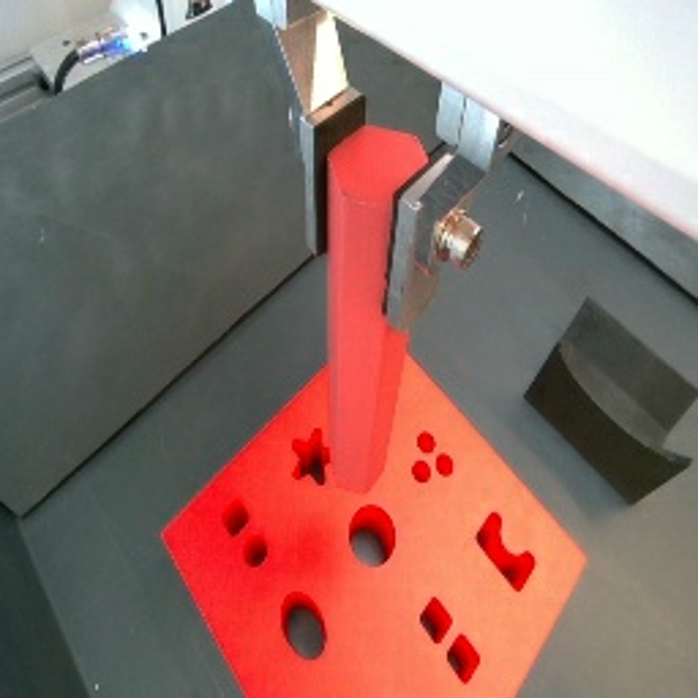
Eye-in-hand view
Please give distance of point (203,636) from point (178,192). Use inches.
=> That's roughly 11.6 inches.
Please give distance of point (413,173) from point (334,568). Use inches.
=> That's roughly 9.5 inches.
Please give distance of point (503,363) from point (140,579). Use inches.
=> That's roughly 14.7 inches.
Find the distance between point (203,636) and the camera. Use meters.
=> 0.332 meters.
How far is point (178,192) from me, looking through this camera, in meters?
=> It's 0.404 meters away.
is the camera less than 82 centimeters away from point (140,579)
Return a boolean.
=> True
